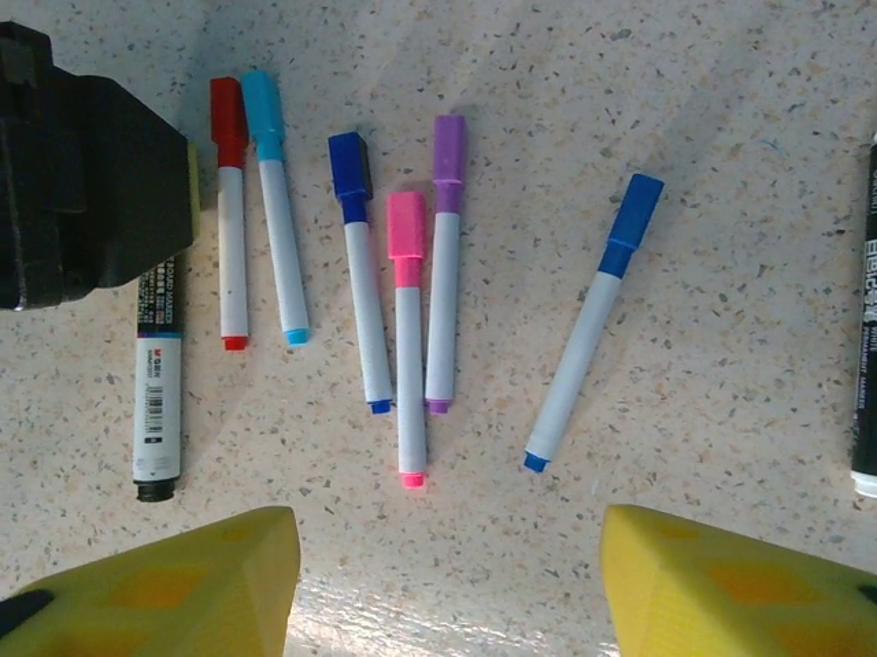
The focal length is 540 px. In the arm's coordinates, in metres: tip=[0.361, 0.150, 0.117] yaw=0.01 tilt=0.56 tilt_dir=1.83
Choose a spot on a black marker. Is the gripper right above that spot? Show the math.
Black marker: at (158, 377)
Where the gripper would land: (491, 452)
Offset right in the picture: about -0.130 m
Offset up in the picture: about 0.028 m
Picture right, in the arm's axes = (cos(yaw), sin(yaw)) = (cos(0.01), sin(0.01)) = (1.000, 0.010)
Picture up, in the arm's axes = (-sin(yaw), cos(yaw)) = (-0.010, 1.000)
Move = offset right * picture right + offset up * picture up = -0.130 * (1.000, 0.010) + 0.028 * (-0.010, 1.000) = (-0.130, 0.027) m
New position = tip + move = (0.361, 0.150) + (-0.130, 0.027) = (0.231, 0.177) m
Distance to move = sqrt((-0.130)^2 + 0.027^2) = 0.133 m
Lined up (within 0.02 m)? 0.133 >= 0.02, so no
